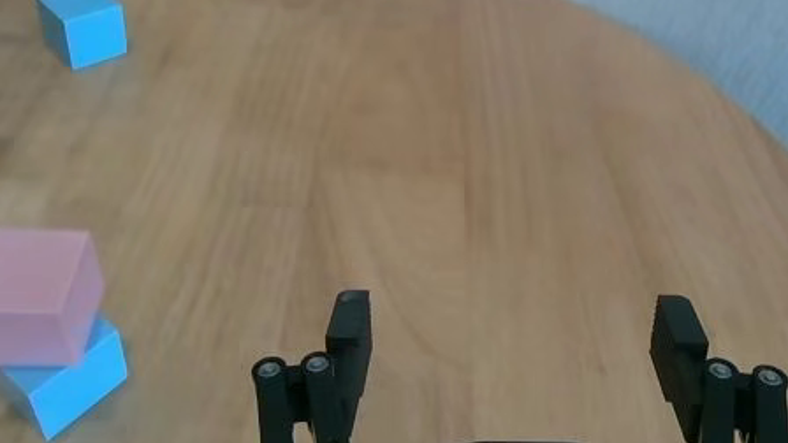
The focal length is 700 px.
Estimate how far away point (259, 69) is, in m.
0.391
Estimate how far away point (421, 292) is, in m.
0.299
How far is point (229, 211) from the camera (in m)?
0.311
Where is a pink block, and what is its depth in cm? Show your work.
Pixel: (20, 308)
Opposite edges: (24, 229), (24, 364)
Size in pixels = 364 - 229 = 135 px
Physical size ≈ 4.0 cm
Distance = focal length × physical size / size in pixels = 700 × 4.0 / 135 = 20.7 cm
